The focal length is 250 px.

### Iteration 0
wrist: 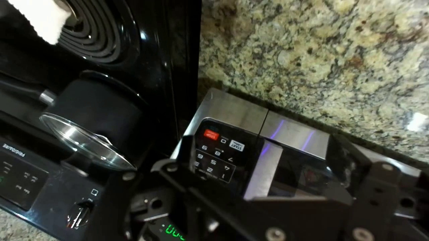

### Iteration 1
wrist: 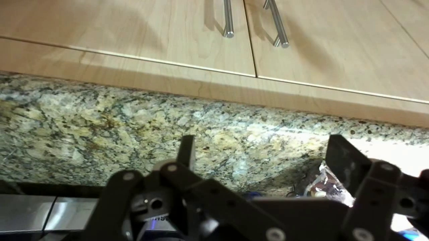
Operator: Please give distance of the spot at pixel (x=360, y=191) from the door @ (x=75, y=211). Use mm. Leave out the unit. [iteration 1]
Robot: 381
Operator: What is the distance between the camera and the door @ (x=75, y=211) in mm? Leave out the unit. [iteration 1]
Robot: 355
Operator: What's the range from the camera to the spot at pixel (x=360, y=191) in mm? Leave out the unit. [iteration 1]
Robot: 93
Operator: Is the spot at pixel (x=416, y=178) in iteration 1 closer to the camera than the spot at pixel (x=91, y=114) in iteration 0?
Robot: yes
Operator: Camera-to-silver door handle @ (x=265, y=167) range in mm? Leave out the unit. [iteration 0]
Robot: 298
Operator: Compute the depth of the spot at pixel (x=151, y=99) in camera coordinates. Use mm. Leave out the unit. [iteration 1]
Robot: 251
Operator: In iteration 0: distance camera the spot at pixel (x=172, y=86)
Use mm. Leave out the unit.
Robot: 377
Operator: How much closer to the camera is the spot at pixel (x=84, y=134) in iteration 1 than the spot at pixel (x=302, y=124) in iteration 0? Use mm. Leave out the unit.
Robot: 81
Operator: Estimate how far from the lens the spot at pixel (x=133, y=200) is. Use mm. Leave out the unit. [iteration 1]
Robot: 97
